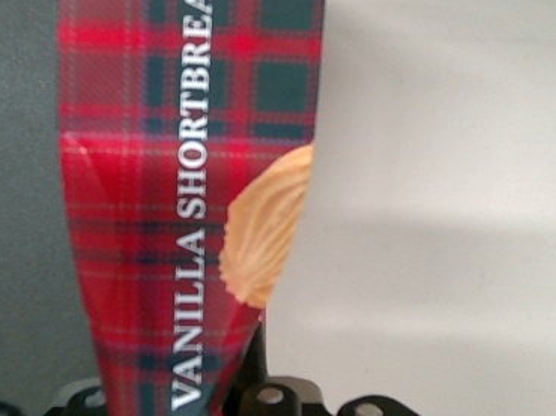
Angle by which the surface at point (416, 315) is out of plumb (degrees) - 90°
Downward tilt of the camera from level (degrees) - 80°
